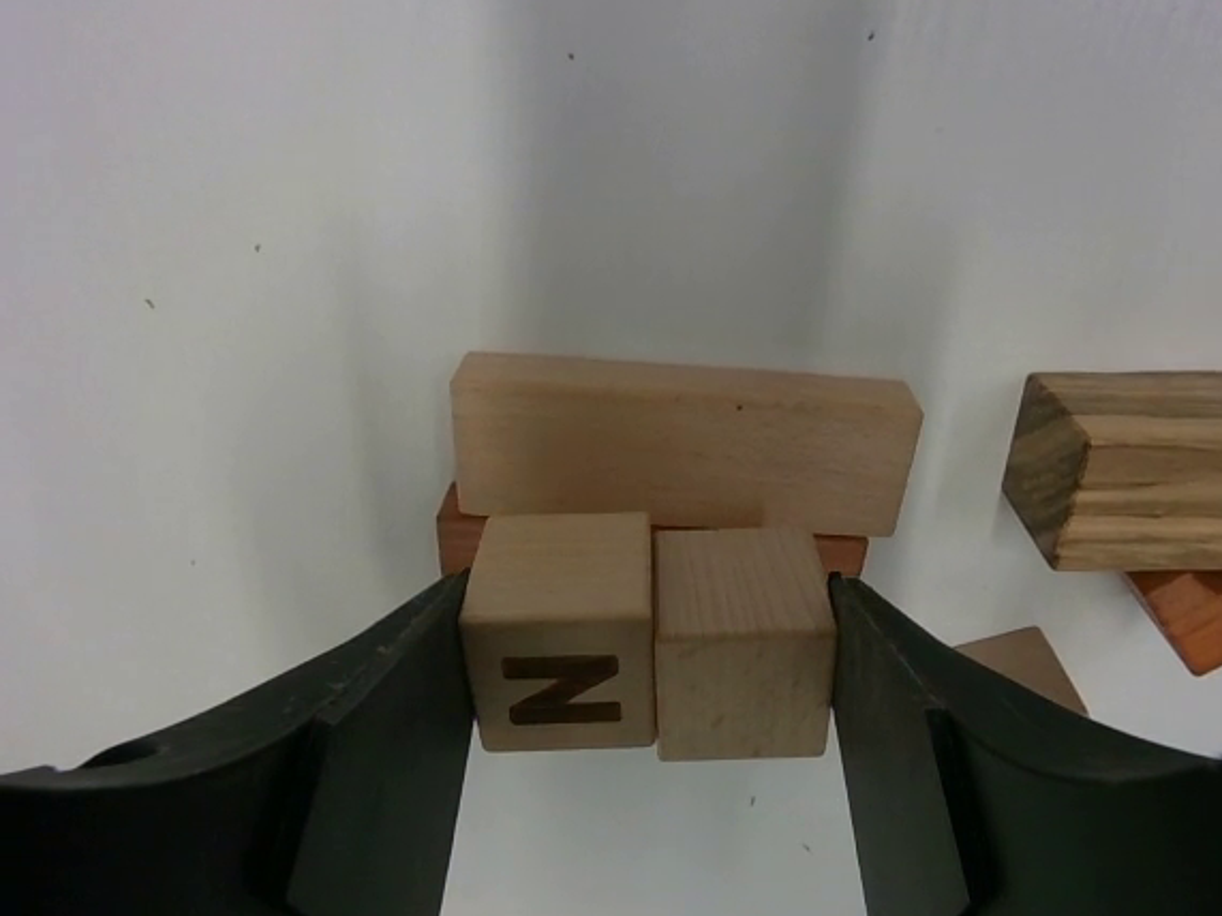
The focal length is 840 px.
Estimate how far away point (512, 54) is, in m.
0.14
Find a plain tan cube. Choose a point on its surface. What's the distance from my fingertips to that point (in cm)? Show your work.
Where the fingertips would meet: at (654, 596), depth: about 14.9 cm
Plain tan cube: at (743, 617), depth: about 13.2 cm
Forward = object depth - fingertip depth = 13.2 - 14.9 = -1.7 cm
Right of the fingertips: about 1.5 cm
Down from the fingertips: about 0.1 cm
Distance = sqrt(forward^2 + right^2 + down^2) = sqrt((-1.7)^2 + 1.5^2 + 0.1^2) = 2.3 cm
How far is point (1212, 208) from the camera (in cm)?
15.3
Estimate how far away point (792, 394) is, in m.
0.16
